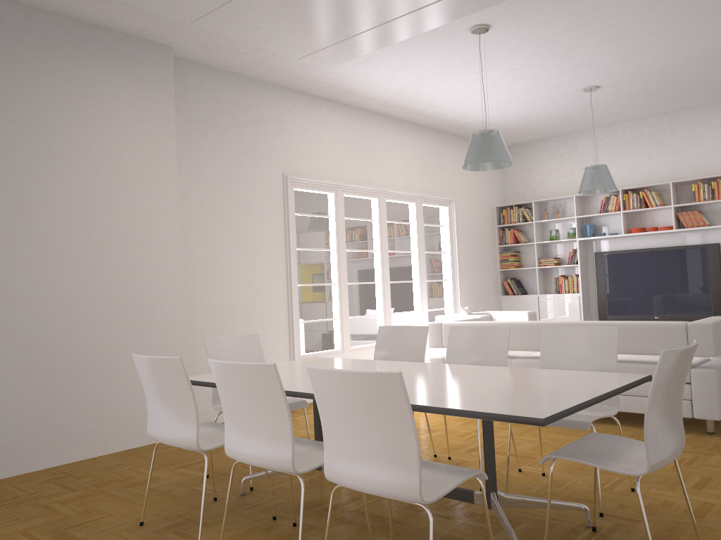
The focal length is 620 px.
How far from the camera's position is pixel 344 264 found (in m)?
7.44

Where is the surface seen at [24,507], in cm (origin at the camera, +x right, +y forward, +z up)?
(-202, 375, -151)

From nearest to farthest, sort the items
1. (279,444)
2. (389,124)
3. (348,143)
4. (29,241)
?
(279,444), (29,241), (348,143), (389,124)

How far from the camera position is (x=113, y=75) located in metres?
5.23

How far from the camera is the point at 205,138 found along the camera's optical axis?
240 inches

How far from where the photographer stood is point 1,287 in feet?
14.7

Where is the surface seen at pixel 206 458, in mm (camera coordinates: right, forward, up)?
(-765, 3103, -1005)

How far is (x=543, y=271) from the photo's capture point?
9.85m

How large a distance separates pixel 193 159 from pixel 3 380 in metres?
2.55

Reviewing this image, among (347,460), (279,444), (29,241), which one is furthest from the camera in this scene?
(29,241)

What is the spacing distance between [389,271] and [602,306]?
3.41 meters

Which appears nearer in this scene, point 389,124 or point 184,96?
point 184,96

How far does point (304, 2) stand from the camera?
455cm

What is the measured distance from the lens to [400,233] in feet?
27.5

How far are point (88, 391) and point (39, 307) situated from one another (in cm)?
77

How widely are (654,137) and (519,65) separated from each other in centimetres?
345

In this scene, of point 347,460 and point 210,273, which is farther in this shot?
point 210,273

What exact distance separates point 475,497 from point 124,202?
3704 mm

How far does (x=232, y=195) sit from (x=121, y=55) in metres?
1.65

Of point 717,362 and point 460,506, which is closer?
point 460,506

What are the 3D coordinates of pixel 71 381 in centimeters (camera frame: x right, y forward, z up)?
(-222, 480, -96)

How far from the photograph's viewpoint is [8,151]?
458cm

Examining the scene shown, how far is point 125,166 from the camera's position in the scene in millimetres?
5253
